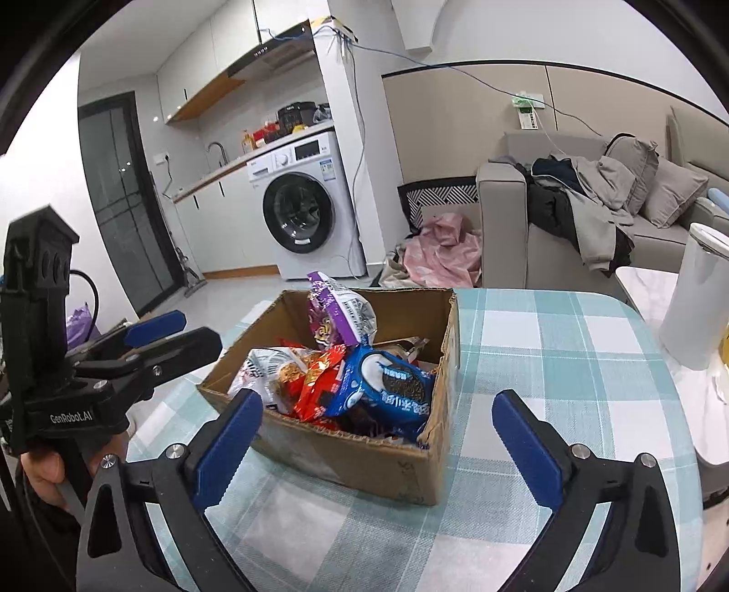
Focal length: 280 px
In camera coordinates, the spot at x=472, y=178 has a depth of 1.52m.
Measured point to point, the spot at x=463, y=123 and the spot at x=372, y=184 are 0.74m apart.
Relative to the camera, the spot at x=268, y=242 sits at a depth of 1.82m.
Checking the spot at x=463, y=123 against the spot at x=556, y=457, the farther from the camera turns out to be the spot at x=463, y=123.
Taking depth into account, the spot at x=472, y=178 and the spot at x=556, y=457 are 1.80m apart.
